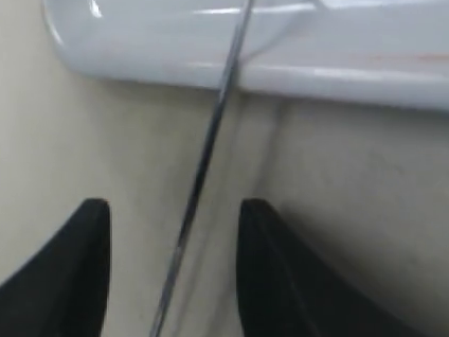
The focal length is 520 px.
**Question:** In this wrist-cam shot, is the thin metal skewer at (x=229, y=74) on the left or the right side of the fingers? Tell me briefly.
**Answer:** Pretty sure it's right.

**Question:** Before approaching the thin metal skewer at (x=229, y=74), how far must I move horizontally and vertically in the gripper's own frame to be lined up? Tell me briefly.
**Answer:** Go 0.5 in to the right and 1.3 in up.

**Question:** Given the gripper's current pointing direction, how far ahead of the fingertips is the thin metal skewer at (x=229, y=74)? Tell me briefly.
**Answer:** The thin metal skewer at (x=229, y=74): 0.7 in.

